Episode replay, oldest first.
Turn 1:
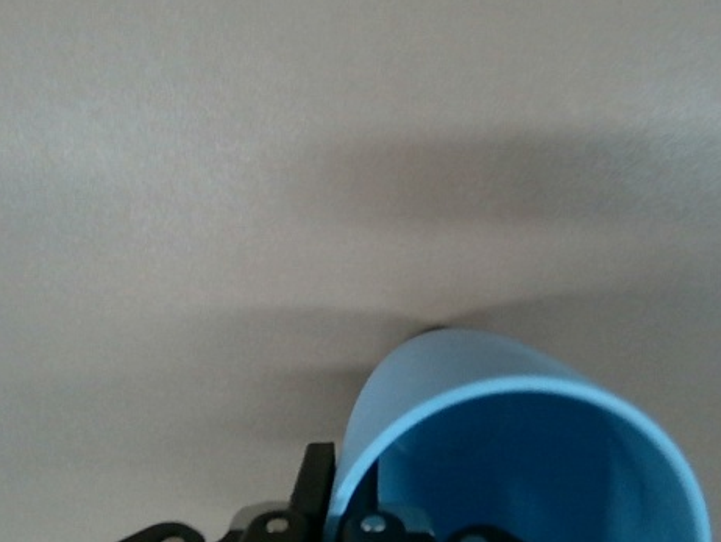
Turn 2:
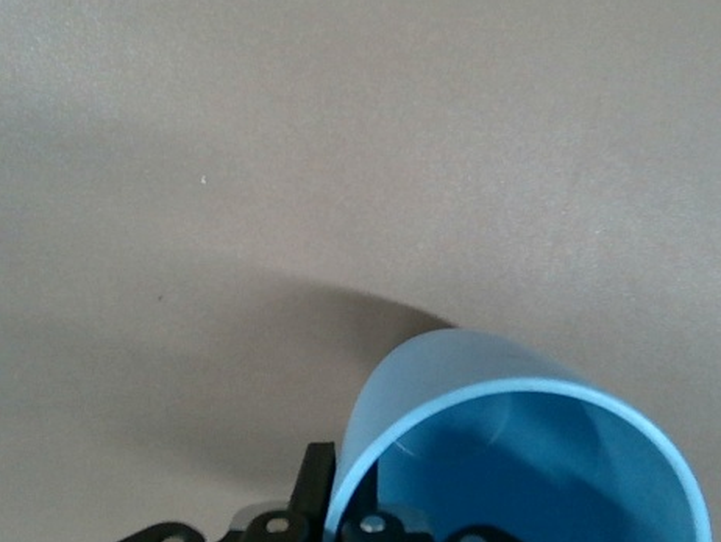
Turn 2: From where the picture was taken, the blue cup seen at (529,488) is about 186 mm away.
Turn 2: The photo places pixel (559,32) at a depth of 199 mm.
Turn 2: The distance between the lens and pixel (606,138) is 205 mm.
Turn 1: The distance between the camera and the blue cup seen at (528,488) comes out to 192 mm.
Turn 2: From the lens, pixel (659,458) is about 131 mm away.
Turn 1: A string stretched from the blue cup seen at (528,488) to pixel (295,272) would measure 104 mm.
